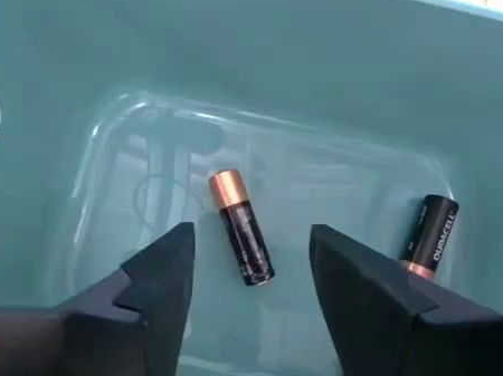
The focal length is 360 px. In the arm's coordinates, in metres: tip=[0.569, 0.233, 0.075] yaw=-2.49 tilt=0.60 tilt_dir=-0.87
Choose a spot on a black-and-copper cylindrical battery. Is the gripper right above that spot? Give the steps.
Black-and-copper cylindrical battery: pixel (227, 188)
Going straight down, the gripper lands at: (251, 249)
Error right in the picture ≈ -0.009 m
Error up in the picture ≈ 0.024 m
Picture right, in the arm's axes = (cos(yaw), sin(yaw)) = (cos(-2.49), sin(-2.49)) = (-0.795, -0.606)
Picture up, in the arm's axes = (-sin(yaw), cos(yaw)) = (0.606, -0.795)
Move = error right · picture right + error up · picture up = -0.009 · (-0.795, -0.606) + 0.024 · (0.606, -0.795) = (0.022, -0.014) m
New position = tip + move = (0.569, 0.233) + (0.022, -0.014) = (0.591, 0.219) m
Length of the move = √(0.022² + (-0.014)²) = 0.026 m
Lined up (within 0.02 m)? 0.026 ≥ 0.02, so no
